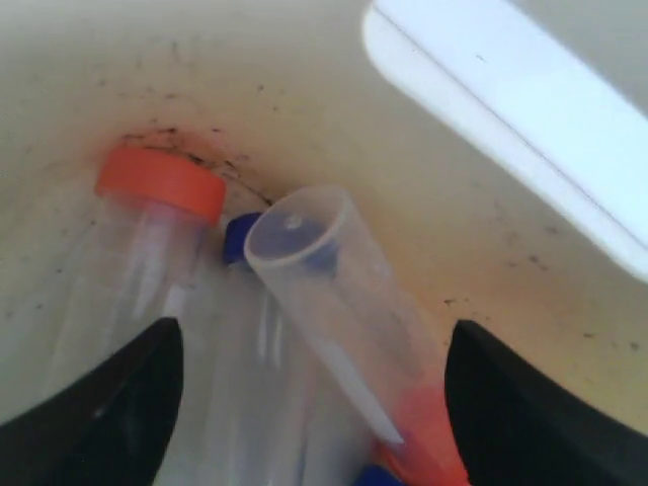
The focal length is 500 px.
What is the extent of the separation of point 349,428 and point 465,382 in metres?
0.06

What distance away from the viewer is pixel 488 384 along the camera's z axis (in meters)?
0.10

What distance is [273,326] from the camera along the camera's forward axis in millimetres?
154

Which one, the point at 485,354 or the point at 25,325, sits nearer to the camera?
the point at 485,354

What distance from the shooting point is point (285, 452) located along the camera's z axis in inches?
5.96

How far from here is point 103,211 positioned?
0.14m

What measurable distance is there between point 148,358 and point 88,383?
12 millimetres

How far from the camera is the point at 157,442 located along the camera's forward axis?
0.334ft

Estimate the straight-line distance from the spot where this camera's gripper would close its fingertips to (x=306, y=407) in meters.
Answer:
0.04

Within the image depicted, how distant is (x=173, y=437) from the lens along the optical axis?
14.1cm

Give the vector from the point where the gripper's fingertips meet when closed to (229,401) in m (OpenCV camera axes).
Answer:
(-0.027, 0.021, 0.027)

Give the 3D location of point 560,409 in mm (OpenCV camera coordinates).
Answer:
(38, 30, 80)

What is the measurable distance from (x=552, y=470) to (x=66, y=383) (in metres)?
0.12

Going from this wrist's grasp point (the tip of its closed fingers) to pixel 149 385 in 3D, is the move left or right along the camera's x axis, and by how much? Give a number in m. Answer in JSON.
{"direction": "left", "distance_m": 0.033}

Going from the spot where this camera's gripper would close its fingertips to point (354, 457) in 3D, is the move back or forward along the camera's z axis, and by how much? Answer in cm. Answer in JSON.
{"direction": "forward", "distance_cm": 3.7}

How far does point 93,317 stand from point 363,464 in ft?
0.30

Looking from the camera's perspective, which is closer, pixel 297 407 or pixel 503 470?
pixel 503 470

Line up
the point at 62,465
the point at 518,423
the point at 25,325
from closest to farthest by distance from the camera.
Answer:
the point at 62,465 < the point at 518,423 < the point at 25,325

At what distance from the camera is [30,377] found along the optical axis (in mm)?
134

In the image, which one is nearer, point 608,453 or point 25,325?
point 608,453

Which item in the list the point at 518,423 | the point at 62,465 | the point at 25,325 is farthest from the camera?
the point at 25,325

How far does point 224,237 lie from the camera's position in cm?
15.1

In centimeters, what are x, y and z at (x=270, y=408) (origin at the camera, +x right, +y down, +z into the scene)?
(-1.6, 5.6, 15.1)

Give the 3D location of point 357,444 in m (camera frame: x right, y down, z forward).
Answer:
(0.011, 0.070, 0.158)

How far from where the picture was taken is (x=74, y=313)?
13.6 cm

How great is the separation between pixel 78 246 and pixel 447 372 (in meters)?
0.10
